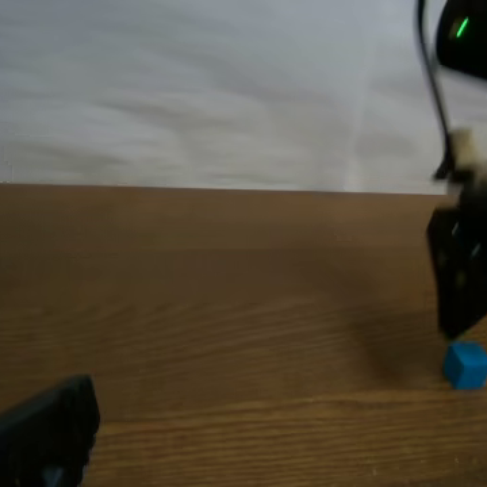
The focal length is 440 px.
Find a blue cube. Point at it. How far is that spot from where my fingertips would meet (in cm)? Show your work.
Where the fingertips would meet: pixel (303, 406), depth ≈ 9.6 cm
Blue cube: pixel (467, 359), depth ≈ 34.8 cm
Forward = object depth - fingertip depth = 34.8 - 9.6 = 25.2 cm
Right of the fingertips ≈ 13.1 cm
Down from the fingertips ≈ 5.6 cm
Total distance = sqrt(forward^2 + right^2 + down^2) = sqrt(25.2^2 + 13.1^2 + 5.6^2) = 28.9 cm
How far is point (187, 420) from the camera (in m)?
0.296
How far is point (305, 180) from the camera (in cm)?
66.2
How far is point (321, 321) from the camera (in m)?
0.406
